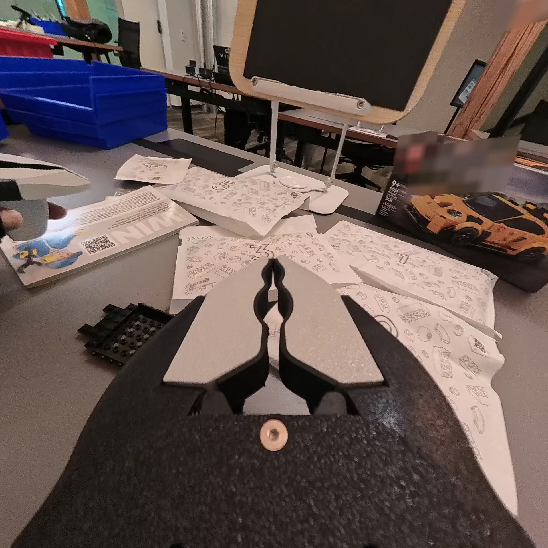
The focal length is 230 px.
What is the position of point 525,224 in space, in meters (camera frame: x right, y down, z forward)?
(0.330, -0.065, 0.301)

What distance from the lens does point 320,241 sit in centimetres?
32.2

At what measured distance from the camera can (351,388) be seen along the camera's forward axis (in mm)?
63

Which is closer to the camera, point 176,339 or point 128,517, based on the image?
point 128,517

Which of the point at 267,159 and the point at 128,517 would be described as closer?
the point at 128,517

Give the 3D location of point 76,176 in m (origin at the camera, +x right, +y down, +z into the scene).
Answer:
(-0.174, -0.086, 0.202)

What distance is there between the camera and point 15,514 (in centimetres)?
11.8

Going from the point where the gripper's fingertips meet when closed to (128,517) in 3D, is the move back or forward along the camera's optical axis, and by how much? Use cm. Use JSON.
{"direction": "back", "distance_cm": 10.5}

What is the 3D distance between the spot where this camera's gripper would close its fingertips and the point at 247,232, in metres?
0.180

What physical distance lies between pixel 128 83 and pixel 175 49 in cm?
517.1

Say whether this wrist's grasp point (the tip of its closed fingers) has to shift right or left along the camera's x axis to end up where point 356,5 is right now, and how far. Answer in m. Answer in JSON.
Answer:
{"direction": "right", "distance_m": 0.118}

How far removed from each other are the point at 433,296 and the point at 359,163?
2239 mm

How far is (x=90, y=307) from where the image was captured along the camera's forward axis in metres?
0.214

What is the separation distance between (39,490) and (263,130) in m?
1.983

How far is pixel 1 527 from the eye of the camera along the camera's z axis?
4.52 inches

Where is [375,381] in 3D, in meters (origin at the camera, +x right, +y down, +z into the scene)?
(0.028, 0.030, 0.064)

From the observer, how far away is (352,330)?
0.080m

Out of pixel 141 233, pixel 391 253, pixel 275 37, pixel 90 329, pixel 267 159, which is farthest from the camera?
pixel 267 159

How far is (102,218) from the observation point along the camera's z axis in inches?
12.29

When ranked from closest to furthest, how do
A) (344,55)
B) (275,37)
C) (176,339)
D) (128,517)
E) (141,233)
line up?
(128,517), (176,339), (141,233), (344,55), (275,37)

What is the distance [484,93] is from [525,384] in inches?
101.39

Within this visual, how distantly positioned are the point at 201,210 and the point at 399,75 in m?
0.346

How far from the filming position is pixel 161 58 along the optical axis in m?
4.122

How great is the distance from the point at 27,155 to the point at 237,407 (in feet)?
2.000

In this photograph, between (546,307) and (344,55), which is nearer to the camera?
(546,307)

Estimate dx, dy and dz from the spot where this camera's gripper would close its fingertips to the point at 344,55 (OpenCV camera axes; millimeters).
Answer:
(107, -324, 206)

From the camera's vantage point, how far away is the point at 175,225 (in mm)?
322
